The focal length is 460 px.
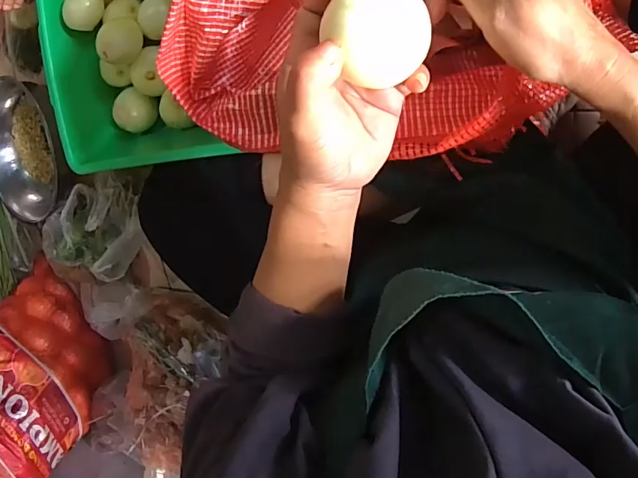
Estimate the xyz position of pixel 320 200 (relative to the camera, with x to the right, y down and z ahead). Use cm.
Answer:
(0.1, -2.4, 28.6)

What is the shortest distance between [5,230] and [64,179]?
287 mm

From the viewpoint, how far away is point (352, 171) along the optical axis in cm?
28.0

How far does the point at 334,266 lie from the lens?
327 mm

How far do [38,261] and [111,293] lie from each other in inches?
8.59

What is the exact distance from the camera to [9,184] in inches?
29.00

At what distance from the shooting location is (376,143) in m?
0.287

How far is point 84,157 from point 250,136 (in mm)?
329

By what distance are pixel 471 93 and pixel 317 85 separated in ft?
0.477

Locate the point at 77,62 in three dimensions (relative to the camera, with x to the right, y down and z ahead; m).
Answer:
(-0.332, -0.228, 0.526)

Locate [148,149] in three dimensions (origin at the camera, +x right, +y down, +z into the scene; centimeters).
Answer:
(-22.7, -11.4, 57.2)

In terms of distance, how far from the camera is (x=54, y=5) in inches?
18.77

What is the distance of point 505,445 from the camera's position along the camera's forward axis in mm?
170

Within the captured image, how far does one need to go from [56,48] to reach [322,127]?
0.476m

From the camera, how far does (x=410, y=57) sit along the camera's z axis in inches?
9.19

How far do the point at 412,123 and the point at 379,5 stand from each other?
0.374 feet

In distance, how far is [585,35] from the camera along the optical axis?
0.194 metres

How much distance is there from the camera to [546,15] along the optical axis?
0.623ft
